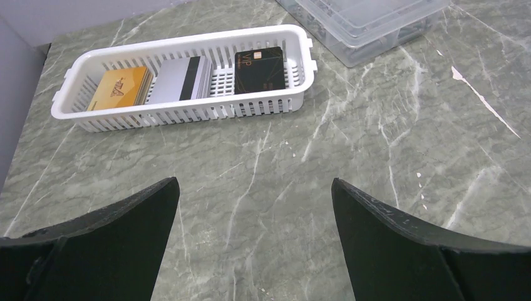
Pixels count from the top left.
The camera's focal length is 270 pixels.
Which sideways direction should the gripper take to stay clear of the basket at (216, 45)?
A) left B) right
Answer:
B)
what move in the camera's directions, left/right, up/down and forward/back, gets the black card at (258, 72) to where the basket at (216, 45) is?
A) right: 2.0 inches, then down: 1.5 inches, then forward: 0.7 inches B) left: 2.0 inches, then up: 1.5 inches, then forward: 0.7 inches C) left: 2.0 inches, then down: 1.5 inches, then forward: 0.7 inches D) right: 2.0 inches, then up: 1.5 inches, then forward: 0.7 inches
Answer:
B)
